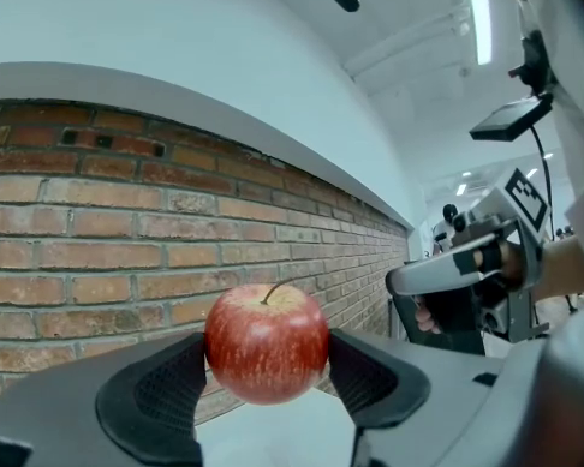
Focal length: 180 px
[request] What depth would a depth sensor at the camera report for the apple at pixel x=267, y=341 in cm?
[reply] 6.8
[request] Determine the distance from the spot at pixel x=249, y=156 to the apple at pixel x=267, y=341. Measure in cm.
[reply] 52.2
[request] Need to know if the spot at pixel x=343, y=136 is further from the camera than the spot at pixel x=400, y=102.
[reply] No.
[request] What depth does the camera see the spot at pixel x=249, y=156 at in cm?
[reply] 50.0
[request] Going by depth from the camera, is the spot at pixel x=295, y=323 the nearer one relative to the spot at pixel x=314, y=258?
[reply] Yes.
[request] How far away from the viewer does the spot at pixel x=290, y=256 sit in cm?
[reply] 55.1
